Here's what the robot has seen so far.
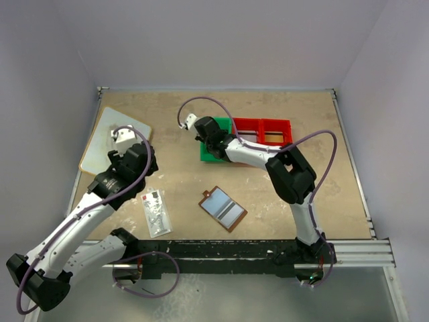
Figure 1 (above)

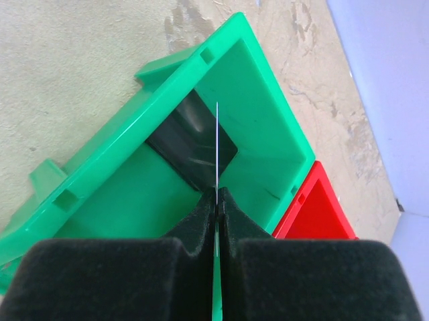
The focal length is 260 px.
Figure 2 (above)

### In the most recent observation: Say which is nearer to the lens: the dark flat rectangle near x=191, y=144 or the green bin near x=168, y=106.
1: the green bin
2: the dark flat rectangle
1

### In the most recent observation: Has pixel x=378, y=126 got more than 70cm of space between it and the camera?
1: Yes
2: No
2

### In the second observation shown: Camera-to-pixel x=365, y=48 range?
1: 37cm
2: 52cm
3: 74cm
1

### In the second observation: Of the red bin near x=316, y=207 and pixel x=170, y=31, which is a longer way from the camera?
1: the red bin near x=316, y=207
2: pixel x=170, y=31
1

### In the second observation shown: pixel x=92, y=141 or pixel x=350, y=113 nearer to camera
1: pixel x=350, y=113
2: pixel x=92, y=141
2

